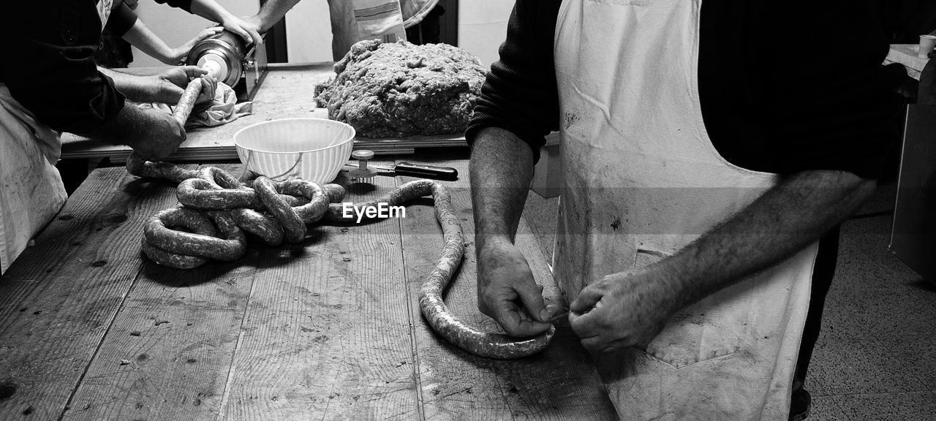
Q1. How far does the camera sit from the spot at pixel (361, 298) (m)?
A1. 1.83 metres

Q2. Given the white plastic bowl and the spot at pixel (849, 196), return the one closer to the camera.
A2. the spot at pixel (849, 196)

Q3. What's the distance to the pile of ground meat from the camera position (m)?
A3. 2.59 metres

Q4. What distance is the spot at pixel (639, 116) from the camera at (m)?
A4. 1.61 metres

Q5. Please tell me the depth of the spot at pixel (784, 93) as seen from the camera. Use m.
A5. 1.52 metres

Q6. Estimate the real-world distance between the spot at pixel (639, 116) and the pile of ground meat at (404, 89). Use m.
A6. 1.09 metres

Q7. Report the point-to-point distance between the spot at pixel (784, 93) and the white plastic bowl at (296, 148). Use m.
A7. 1.23 metres

